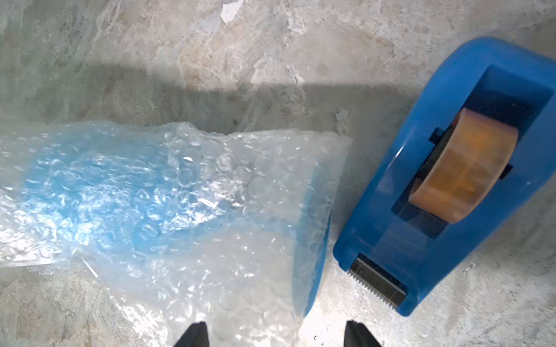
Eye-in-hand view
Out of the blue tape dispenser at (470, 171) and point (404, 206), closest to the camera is the blue tape dispenser at (470, 171).
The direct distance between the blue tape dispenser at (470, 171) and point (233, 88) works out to 6 inches.
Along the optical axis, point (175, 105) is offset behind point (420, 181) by 4 inches.
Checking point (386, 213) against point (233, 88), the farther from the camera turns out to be point (233, 88).
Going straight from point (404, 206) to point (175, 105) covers 7 inches.
